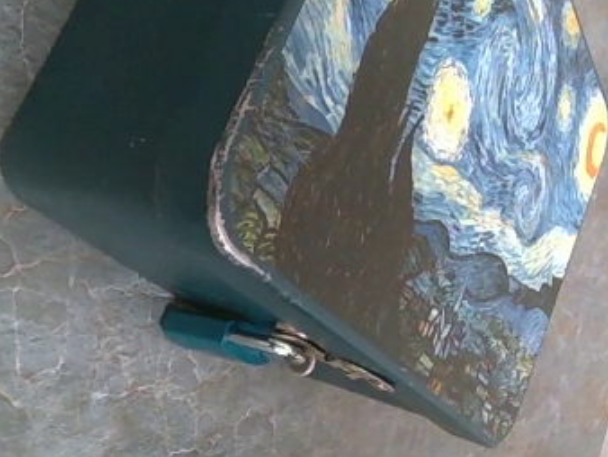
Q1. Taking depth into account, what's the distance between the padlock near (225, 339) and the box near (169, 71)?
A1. A straight line from the padlock near (225, 339) to the box near (169, 71) would be 8.8 cm long.

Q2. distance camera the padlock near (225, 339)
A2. The range from the camera to the padlock near (225, 339) is 19.6 cm.

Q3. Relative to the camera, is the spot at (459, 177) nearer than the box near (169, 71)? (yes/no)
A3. no

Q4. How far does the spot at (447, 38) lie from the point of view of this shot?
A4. Measured from the camera, the spot at (447, 38) is 16.7 cm away.

